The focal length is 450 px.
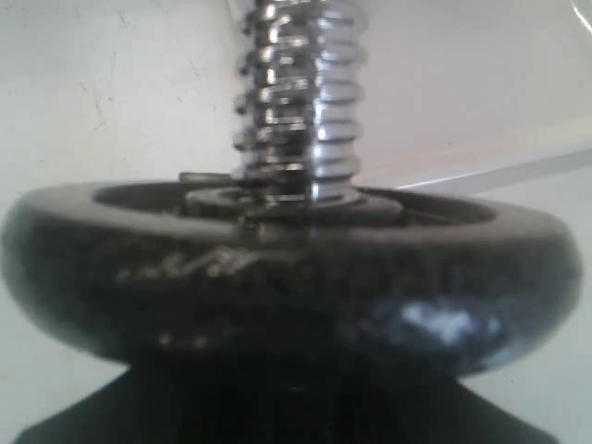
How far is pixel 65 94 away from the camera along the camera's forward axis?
208 millimetres

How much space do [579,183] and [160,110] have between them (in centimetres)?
20.8

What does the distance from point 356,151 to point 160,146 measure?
3.59 inches

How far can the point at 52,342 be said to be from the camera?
171 mm

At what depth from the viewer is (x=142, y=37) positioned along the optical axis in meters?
0.22

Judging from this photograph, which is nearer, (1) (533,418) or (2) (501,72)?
(1) (533,418)

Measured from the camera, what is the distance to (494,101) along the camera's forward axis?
0.24 metres

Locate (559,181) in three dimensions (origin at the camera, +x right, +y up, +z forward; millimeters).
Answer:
(131, 10, 229)

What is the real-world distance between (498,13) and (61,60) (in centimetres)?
23.3

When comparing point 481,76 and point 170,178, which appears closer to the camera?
point 170,178

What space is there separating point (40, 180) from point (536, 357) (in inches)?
8.73

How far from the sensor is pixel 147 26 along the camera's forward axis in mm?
226

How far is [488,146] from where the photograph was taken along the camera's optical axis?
0.23 m

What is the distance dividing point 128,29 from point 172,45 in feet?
0.07

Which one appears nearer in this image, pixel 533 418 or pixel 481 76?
pixel 533 418

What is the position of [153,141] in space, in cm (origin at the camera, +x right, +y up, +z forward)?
(-6.4, 2.7, 20.6)

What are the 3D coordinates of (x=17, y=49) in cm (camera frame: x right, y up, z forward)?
(-12.8, 7.1, 21.2)

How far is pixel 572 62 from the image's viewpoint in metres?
0.26

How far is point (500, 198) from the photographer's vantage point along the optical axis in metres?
0.22

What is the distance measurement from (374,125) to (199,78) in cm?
8.8

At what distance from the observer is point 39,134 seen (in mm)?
199
